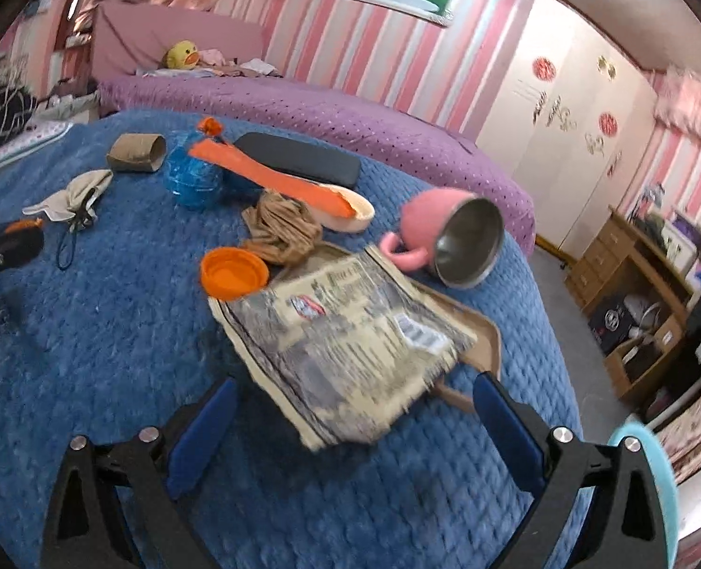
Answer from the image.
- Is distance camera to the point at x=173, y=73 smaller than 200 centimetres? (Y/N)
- Y
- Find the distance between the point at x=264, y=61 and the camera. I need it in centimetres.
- 225.2 centimetres
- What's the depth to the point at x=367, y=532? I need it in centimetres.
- 8.5 centimetres
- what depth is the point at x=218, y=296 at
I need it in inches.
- 5.9 inches
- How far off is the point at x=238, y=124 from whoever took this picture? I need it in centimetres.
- 36.4 centimetres
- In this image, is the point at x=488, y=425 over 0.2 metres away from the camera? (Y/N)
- N
